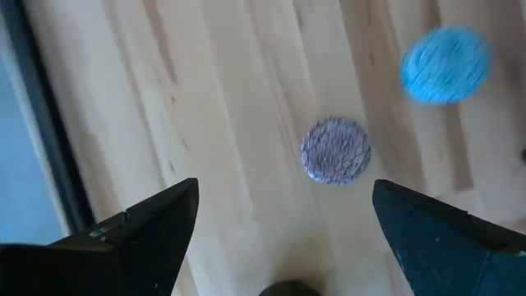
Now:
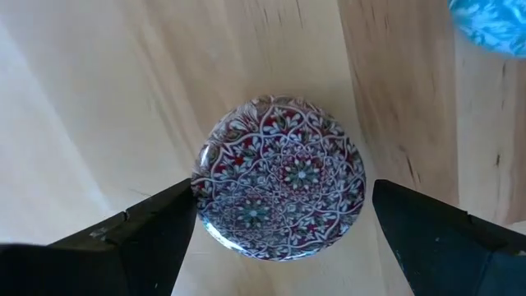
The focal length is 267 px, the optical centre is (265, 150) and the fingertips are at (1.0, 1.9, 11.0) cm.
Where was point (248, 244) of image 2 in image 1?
[322, 174]
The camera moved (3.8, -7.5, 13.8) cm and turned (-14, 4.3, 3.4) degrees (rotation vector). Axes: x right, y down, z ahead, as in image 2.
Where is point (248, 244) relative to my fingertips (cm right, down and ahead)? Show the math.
Same point in image 1: (322, 174)
Lens distortion: small
Without the rotation = (322, 174) rotated by (14, -4.3, -3.4) degrees = (301, 106)
Disparity in y = 106 - 244 = -138 px
Pixels from centre = 106 - 150 = -44 px
Depth = (focal length × move down - pixels from centre × move ahead) / disparity = (267 × (-7.5) - (-44) × 13.8) / (-138) = (-2002.5 - (-607.2)) / (-138) = -1395.3 / (-138) = 10.1 cm
Right of the camera = (x - centre x) × depth / focal length = (248 - 265) × 10.1 / 267 = -0.6 cm
Down from the camera = (y - centre y) × depth / focal length = (244 - 150) × 10.1 / 267 = 3.6 cm
From the fingertips = (right, down, depth) - fingertips = (-0.6, 3.6, 10.1) - (1.0, 1.9, 11.0) = (-1.6, 1.7, -0.9) cm
Is that point where the fingertips would close? maybe
